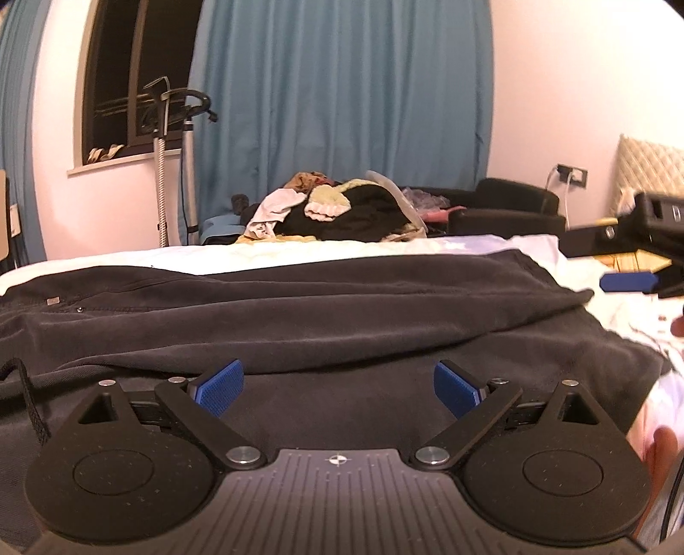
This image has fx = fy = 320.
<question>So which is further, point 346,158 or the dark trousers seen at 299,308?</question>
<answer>Point 346,158.</answer>
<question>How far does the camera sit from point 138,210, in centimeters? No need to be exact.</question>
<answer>141 centimeters.</answer>
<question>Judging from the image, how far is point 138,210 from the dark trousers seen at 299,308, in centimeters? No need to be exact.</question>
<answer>151 centimeters.</answer>
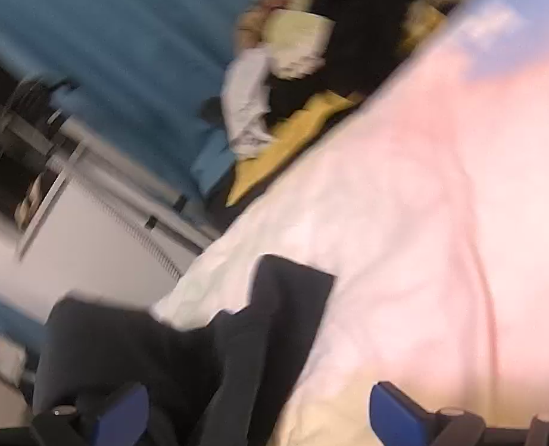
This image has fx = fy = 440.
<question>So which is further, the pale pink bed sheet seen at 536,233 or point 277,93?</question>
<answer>Point 277,93.</answer>
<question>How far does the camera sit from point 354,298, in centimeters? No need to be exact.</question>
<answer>31 centimeters.</answer>
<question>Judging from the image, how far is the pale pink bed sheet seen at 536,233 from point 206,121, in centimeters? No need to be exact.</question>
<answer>132 centimeters.</answer>
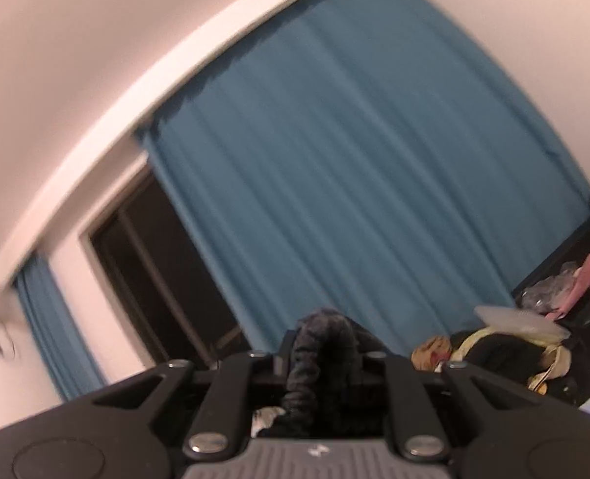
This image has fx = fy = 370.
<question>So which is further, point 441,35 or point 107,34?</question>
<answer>Point 441,35.</answer>
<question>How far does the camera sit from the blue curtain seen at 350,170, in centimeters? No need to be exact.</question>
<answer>165 centimeters.</answer>
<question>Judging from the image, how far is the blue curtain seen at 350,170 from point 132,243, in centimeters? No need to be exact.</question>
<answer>138 centimeters.</answer>
